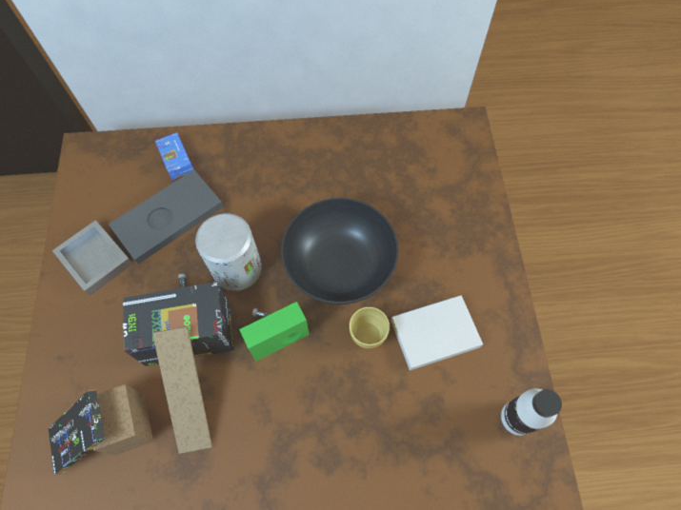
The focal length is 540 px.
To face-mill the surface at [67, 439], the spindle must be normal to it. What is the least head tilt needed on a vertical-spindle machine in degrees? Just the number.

46

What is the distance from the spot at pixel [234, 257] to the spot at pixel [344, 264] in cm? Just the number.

18

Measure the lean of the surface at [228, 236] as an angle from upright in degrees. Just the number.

90

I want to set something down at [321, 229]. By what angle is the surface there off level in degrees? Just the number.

43

